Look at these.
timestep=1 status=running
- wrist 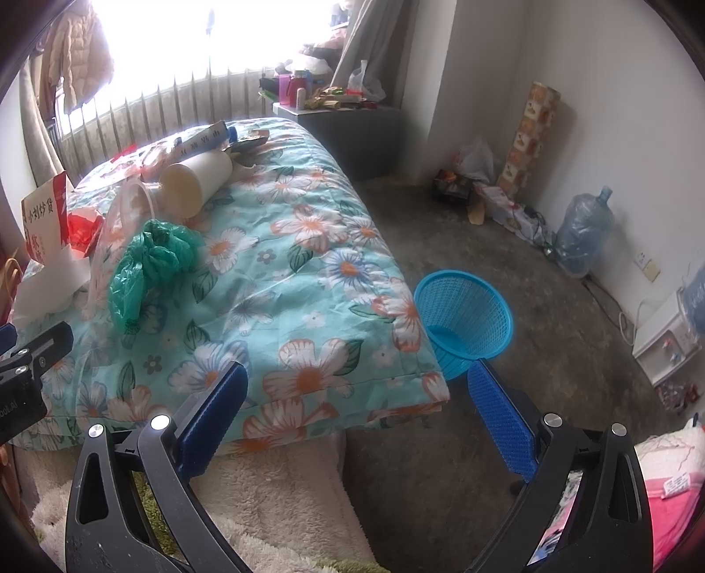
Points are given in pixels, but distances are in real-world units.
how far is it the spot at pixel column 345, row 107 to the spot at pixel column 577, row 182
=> 1.292 m.
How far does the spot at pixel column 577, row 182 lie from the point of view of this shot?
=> 1.034 m.
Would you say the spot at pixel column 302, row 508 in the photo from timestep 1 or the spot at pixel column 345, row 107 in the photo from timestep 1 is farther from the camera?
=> The spot at pixel column 345, row 107 in the photo from timestep 1.
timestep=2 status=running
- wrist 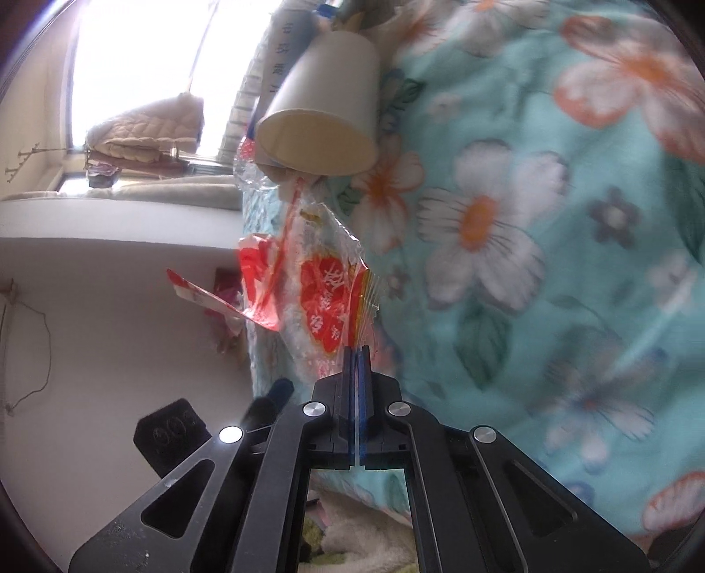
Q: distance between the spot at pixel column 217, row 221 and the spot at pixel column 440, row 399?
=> 1.527 m.
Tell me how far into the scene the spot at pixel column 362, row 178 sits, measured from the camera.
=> 0.138 m.
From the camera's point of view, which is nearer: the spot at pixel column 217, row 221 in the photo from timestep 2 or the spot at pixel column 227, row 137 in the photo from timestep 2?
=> The spot at pixel column 217, row 221 in the photo from timestep 2.
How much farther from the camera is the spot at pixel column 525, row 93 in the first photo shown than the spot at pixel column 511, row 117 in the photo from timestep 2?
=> 0.993 m.
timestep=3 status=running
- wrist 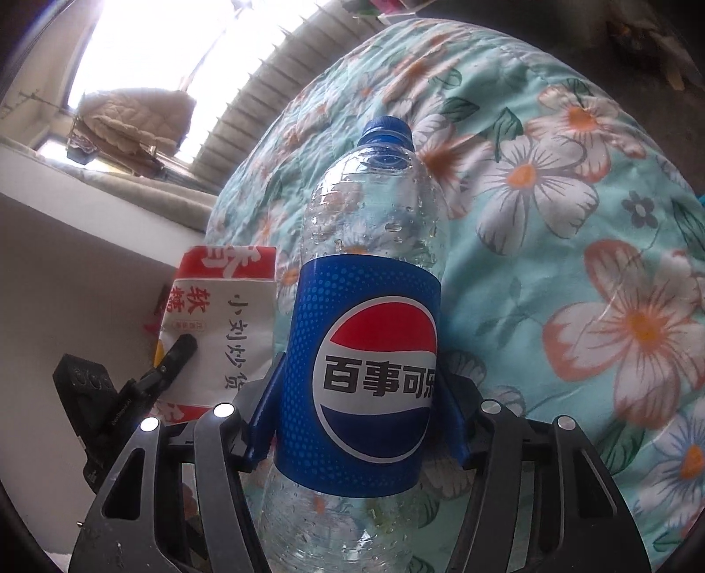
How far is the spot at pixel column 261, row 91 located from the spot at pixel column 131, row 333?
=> 1.968 m.
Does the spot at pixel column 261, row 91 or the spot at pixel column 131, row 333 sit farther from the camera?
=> The spot at pixel column 261, row 91.
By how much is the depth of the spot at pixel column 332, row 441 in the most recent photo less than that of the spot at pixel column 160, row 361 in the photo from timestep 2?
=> 1.170 m.
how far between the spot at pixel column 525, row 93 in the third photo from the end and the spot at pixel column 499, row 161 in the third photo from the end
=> 0.516 m.
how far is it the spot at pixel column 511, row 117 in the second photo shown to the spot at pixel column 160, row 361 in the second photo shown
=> 1.767 m.
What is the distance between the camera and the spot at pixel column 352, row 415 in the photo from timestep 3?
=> 0.080 m.
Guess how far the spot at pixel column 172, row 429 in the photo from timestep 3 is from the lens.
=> 0.066 m.
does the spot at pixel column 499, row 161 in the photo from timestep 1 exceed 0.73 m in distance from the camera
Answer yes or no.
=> Yes.
